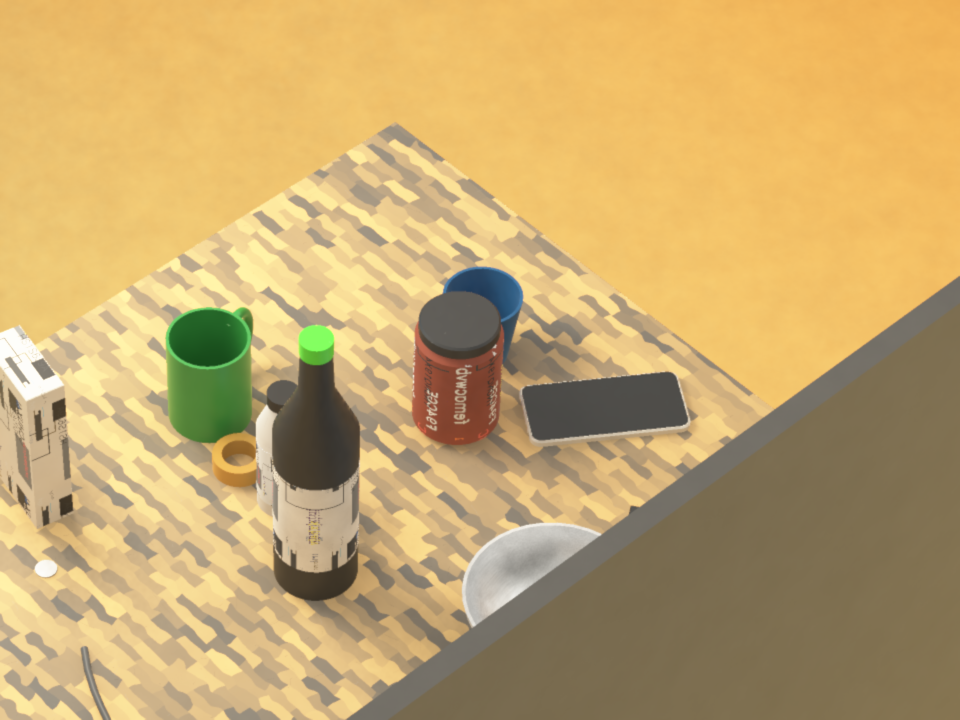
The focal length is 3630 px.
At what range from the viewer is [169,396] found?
334.9 cm

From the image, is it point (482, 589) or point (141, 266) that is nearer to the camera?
point (482, 589)

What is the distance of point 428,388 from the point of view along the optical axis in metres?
3.320

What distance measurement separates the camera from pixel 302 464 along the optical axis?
3.104 metres

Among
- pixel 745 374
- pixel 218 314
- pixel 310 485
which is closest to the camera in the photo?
pixel 310 485

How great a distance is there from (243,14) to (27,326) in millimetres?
660

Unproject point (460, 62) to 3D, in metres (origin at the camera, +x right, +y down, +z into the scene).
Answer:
(-0.027, -0.412, 5.035)

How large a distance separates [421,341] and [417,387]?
57 millimetres

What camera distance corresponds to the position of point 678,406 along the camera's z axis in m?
3.401

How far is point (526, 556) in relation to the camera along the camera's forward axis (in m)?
3.249

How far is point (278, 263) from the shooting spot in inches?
138.67

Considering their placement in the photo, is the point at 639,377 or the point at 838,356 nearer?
the point at 639,377

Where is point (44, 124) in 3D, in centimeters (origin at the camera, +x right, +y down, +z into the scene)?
(-59.0, -31.9, 492.1)

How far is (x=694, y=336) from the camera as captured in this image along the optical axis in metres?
4.693

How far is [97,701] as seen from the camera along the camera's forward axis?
123.77 inches

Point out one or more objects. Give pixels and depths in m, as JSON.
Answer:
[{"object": "box", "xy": [33, 431], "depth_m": 3.188}, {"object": "coin", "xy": [46, 569], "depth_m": 3.248}]

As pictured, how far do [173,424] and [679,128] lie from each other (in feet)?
5.667
